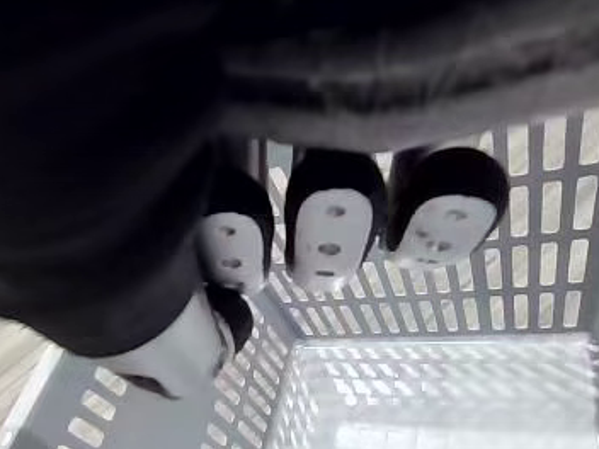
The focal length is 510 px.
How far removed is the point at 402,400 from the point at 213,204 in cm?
29.9

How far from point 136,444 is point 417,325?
0.661 feet

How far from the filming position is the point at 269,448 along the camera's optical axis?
33.8 cm

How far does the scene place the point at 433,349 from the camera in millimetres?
355

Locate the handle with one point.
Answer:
[511, 45]

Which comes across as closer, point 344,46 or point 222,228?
point 344,46

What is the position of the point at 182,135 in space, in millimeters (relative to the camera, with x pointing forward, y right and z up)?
(60, -13, 10)

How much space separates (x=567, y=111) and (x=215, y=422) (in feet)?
0.93

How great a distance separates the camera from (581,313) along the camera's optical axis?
31.5cm

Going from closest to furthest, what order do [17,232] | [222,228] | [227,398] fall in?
[17,232] → [222,228] → [227,398]

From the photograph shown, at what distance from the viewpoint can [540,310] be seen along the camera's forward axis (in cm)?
32.4

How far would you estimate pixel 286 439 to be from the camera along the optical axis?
13.54 inches

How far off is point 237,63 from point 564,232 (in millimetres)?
257

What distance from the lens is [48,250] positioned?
0.06 metres

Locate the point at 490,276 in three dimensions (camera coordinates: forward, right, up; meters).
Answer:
(0.315, 0.110, -0.031)

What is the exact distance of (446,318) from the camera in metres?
0.35

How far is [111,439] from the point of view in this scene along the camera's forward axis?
218mm

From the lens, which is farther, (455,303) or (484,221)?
(455,303)
